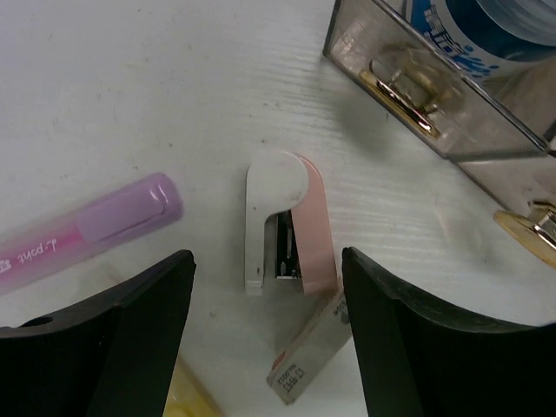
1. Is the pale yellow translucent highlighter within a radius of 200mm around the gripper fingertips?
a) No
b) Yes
b
